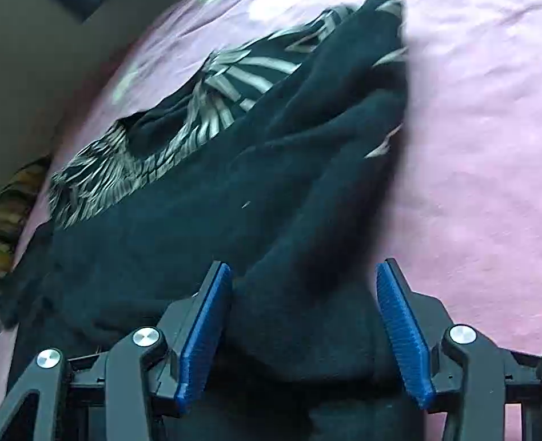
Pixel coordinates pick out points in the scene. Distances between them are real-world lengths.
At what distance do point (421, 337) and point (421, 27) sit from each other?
0.715ft

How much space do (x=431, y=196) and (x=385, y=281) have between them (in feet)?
0.232

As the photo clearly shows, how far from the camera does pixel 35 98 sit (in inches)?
45.93

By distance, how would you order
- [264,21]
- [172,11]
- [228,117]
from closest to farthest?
[228,117]
[264,21]
[172,11]

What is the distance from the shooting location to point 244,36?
360mm

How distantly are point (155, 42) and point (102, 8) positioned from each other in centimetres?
43.3

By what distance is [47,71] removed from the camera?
1058 millimetres

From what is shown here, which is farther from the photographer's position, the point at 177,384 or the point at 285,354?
the point at 285,354

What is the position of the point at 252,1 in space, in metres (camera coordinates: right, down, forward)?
(-0.029, -0.278, 0.389)

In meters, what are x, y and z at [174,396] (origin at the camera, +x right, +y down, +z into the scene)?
(-0.021, 0.038, 0.067)

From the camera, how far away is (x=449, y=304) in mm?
134

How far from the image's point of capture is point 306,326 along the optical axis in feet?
0.456

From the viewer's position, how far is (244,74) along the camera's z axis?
27.2 centimetres

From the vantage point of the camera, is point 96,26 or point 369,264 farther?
point 96,26

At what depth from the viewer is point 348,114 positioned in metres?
0.171

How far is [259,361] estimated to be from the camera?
133mm

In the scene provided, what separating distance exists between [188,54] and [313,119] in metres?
0.346

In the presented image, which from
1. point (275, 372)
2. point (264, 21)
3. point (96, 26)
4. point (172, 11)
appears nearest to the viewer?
point (275, 372)

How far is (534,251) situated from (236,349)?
0.127 meters

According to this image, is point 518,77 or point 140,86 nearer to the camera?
point 518,77

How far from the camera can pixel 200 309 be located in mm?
97

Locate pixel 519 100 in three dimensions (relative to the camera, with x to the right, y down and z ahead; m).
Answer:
(0.127, -0.059, 0.140)

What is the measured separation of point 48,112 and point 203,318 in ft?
5.033
